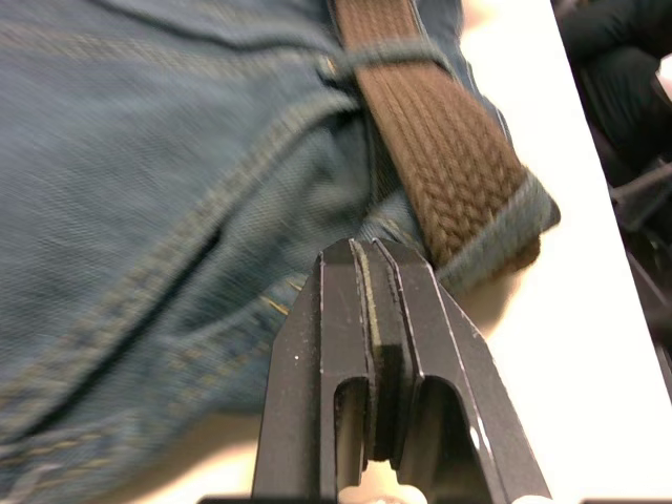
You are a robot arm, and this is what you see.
- please estimate depth for the spot at pixel [116, 355]
Reply in plain English.
- Approximately 91mm.
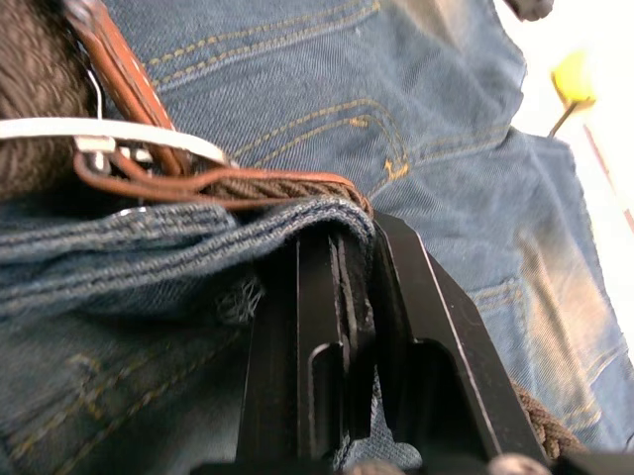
- please estimate depth for the spot at pixel [214, 98]
Reply in plain English.
- Approximately 119mm.
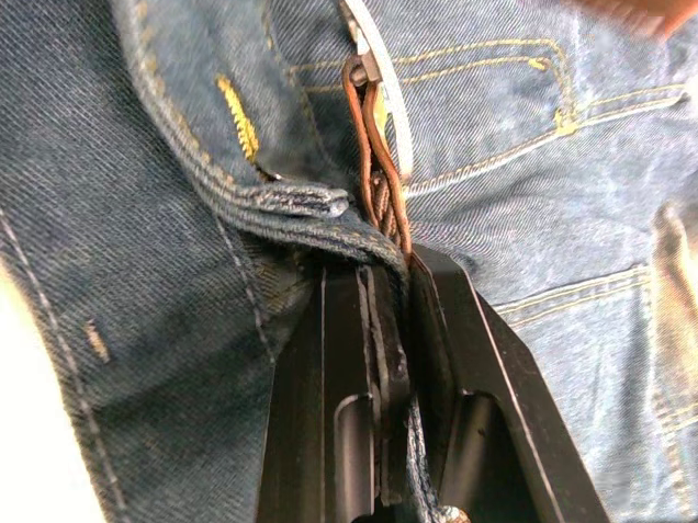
- please estimate depth for the spot at pixel [439, 148]
Reply in plain English.
- Approximately 147mm.
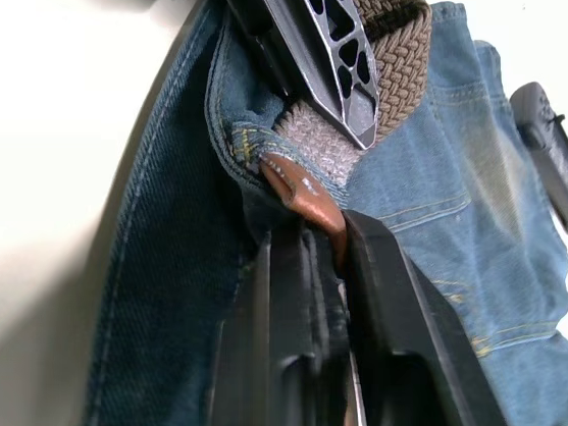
- please estimate depth for the spot at pixel [252, 39]
Reply in plain English.
- Approximately 122mm.
